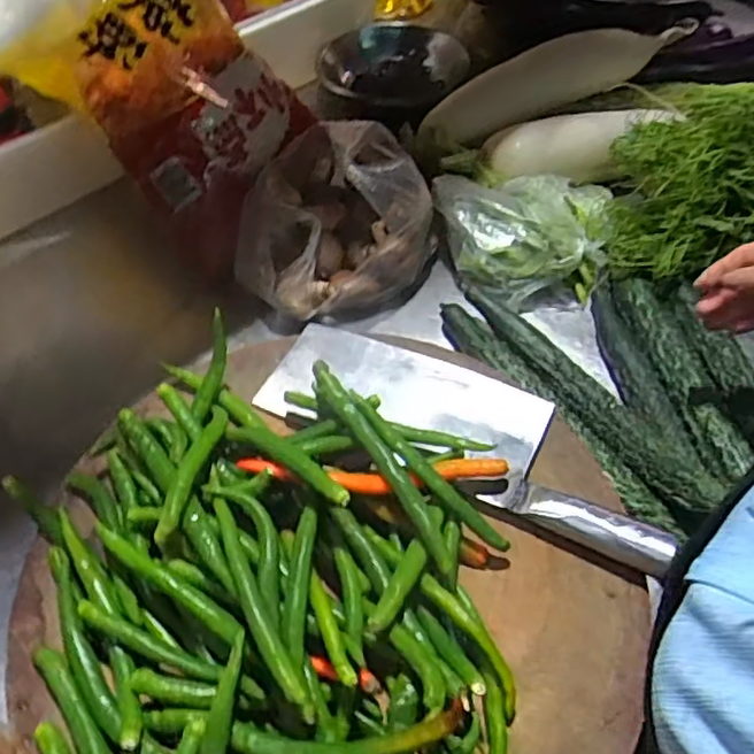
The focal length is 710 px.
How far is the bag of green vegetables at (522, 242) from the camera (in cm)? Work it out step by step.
Endpoints: (434, 202), (612, 202)
Real size ≈ 19.0 cm
Size in pixels = 612 − 434 = 178 px
Depth = focal length × real size / size in pixels = 710 × 19.0 / 178 = 75.8 cm
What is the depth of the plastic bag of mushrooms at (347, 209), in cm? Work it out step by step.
Endpoints: (236, 244), (437, 244)
Real size ≈ 21.3 cm
Size in pixels = 437 − 236 = 201 px
Depth = focal length × real size / size in pixels = 710 × 21.3 / 201 = 75.2 cm
